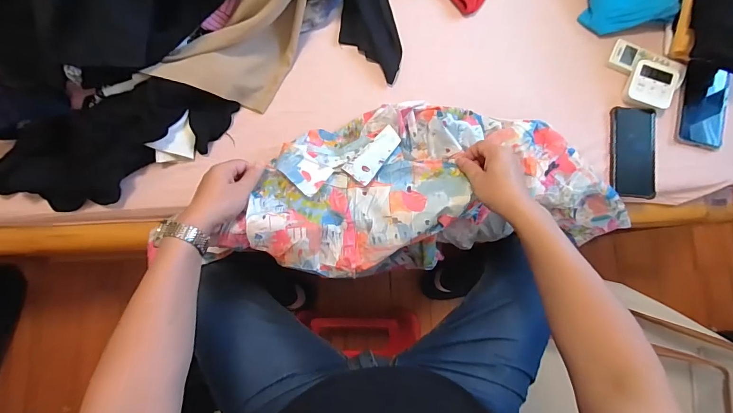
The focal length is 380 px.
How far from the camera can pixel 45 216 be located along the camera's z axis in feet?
2.127

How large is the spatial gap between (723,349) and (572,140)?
744 mm

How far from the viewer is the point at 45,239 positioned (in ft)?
2.187

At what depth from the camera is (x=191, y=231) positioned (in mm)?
472

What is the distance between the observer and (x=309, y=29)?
71.4cm

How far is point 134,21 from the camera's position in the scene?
53.1 centimetres

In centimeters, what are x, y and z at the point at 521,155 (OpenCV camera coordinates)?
(25.2, -8.2, 60.8)

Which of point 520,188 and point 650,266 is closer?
point 520,188

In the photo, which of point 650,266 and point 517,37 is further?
point 650,266

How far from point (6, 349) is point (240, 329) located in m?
0.932

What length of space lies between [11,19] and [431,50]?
670 millimetres

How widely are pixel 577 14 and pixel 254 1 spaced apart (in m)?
0.600

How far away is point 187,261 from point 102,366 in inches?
5.24

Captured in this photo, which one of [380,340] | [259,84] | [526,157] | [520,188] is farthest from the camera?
[380,340]

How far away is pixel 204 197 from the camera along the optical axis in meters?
0.506

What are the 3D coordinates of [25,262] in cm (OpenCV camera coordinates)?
(-95.0, 15.5, 104.5)

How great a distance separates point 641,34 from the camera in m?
0.744

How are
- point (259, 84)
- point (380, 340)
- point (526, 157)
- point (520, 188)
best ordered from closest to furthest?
point (520, 188)
point (526, 157)
point (259, 84)
point (380, 340)

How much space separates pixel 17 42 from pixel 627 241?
1.463 meters

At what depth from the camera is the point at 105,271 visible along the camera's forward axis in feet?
3.788

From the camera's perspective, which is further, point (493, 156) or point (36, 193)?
point (36, 193)

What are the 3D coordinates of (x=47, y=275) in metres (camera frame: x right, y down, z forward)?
(-0.914, 0.198, 1.076)

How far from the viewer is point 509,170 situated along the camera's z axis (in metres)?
0.518
